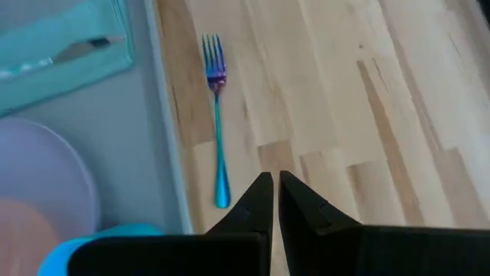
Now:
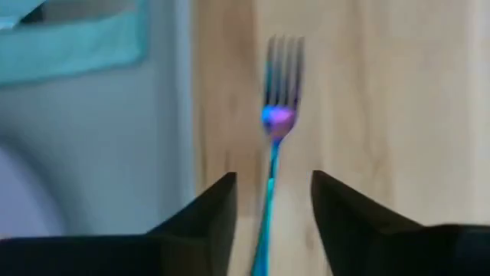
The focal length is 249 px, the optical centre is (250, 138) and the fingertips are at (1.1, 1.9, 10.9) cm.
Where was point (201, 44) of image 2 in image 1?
[166, 49]
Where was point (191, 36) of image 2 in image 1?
[160, 43]
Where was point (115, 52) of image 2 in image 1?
[117, 63]
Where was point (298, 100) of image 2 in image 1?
[225, 70]
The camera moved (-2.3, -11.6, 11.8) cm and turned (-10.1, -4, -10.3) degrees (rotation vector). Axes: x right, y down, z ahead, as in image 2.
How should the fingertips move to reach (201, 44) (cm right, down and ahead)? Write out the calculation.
In image 1: (166, 49)
Lens distortion: small
Without the rotation = (166, 49) rotated by (10.1, 4, 10.3) degrees = (201, -15)
Shift in y = -15 - 44 = -59 px
Pixels from centre = -15 - 138 = -153 px
Depth = (focal length · move down - pixels from centre · move ahead) / shift = (249 · (-11.6) - (-153) · 11.8) / (-59) = (-2888.4 - (-1805.4)) / (-59) = -1083 / (-59) = 18.4 cm
Right of the camera = (x - centre x) · depth / focal length = (201 - 250) · 18.4 / 249 = -3.6 cm
Down from the camera = (y - centre y) · depth / focal length = (44 - 138) · 18.4 / 249 = -6.9 cm
From the fingertips = (right, down, depth) - fingertips = (-3.6, -6.9, 18.4) - (1.1, 1.9, 10.9) = (-4.7, -8.8, 7.5) cm
Would the fingertips close on that exact spot? no
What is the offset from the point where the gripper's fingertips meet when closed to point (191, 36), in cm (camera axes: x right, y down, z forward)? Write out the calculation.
In image 1: (160, 43)
Lens distortion: small
Without the rotation = (160, 43) rotated by (10.1, 4, 10.3) degrees = (195, -23)
Shift in y = -23 - 36 = -59 px
Pixels from centre = -23 - 138 = -161 px
Depth = (focal length · move down - pixels from centre · move ahead) / shift = (249 · (-11.6) - (-161) · 11.8) / (-59) = (-2888.4 - (-1899.8)) / (-59) = -988.6 / (-59) = 16.8 cm
Right of the camera = (x - centre x) · depth / focal length = (191 - 250) · 16.8 / 249 = -4.0 cm
Down from the camera = (y - centre y) · depth / focal length = (36 - 138) · 16.8 / 249 = -6.9 cm
From the fingertips = (right, down, depth) - fingertips = (-4.0, -6.9, 16.8) - (1.1, 1.9, 10.9) = (-5.1, -8.8, 5.9) cm
Would the fingertips close on that exact spot? no
